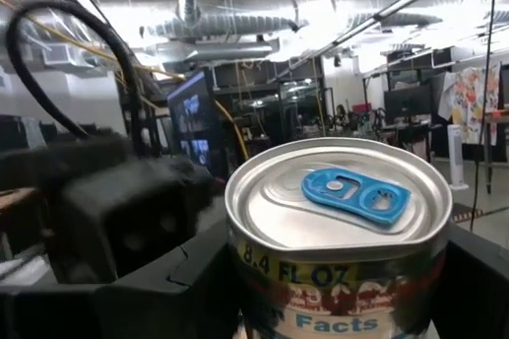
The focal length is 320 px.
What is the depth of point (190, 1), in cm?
395.5
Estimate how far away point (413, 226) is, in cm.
7.1
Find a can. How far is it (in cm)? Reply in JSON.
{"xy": [339, 230], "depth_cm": 7.0}
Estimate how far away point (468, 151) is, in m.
4.946
